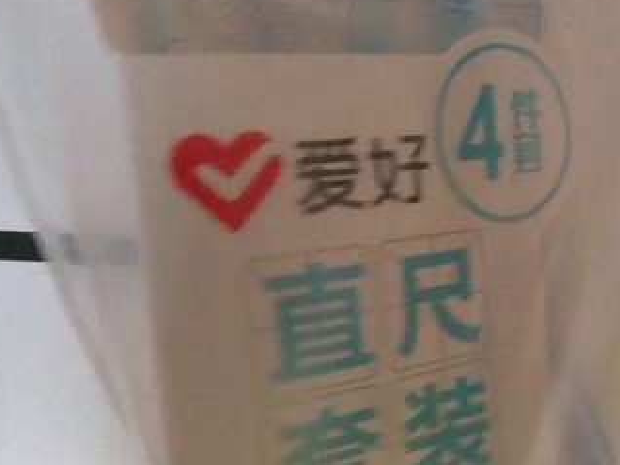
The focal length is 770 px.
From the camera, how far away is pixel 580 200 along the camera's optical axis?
0.308ft

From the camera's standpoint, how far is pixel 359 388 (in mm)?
75

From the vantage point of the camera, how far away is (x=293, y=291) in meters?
0.072

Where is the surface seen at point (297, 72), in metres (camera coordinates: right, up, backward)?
(-0.001, 0.015, -0.072)

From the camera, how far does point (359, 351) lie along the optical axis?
75mm

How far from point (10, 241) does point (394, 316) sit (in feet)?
0.186

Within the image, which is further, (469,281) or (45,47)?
(45,47)

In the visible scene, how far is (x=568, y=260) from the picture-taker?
0.095 metres

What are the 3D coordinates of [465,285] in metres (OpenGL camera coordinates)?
(0.017, -0.006, -0.081)

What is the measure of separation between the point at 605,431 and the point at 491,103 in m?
0.047

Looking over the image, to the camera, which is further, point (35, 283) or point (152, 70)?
point (35, 283)

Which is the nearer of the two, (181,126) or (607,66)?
(181,126)

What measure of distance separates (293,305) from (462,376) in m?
0.021

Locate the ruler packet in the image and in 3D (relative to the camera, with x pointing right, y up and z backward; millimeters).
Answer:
[380,340], at (7, -11, -76)

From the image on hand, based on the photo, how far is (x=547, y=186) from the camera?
0.290ft

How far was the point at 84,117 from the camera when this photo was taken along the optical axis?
102mm

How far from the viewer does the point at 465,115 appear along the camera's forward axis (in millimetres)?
81

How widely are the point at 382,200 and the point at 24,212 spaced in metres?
0.053
